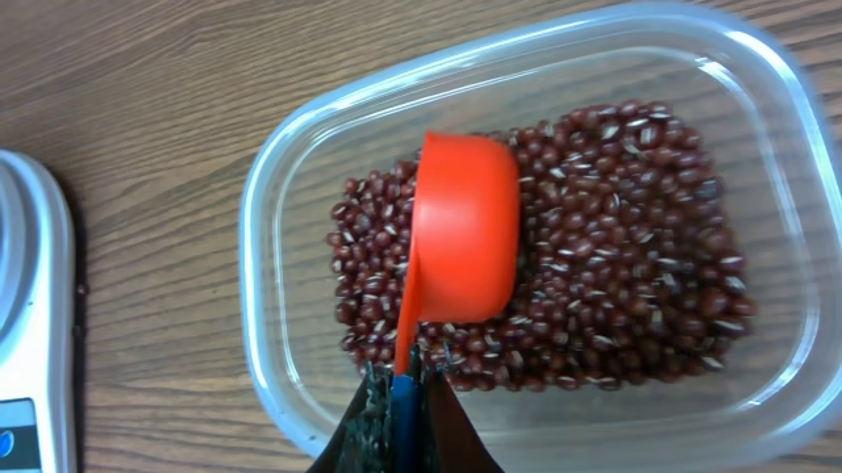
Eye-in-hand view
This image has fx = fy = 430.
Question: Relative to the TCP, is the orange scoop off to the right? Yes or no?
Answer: Yes

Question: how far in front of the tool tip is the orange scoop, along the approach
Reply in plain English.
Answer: About 30mm along the axis.

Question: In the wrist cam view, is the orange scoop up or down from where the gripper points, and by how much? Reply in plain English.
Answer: Estimate: 21mm up.

